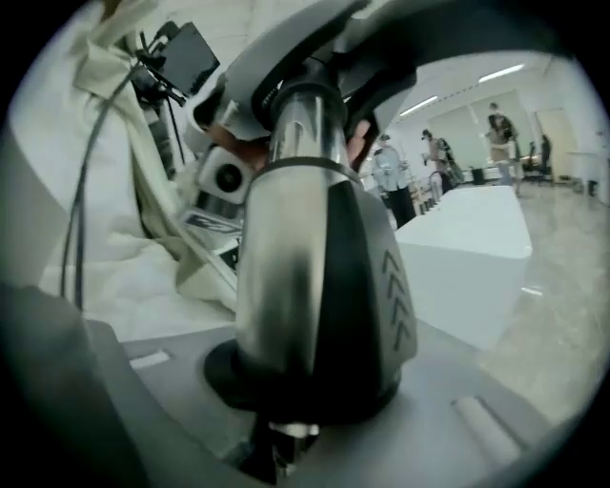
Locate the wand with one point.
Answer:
(285, 285)

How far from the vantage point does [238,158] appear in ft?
0.254

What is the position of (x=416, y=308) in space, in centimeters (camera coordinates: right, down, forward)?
(73.4, 43.6, 77.3)

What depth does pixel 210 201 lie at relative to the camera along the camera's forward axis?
76mm

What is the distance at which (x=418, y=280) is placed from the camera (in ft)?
2.295

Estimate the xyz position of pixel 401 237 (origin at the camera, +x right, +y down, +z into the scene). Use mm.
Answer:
(580, -32, 778)

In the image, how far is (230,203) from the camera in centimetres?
8.5

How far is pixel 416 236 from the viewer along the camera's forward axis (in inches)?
27.74

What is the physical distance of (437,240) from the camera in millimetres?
574

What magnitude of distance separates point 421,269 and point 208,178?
0.931 m

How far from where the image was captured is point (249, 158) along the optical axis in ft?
0.274

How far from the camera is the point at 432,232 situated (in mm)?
671
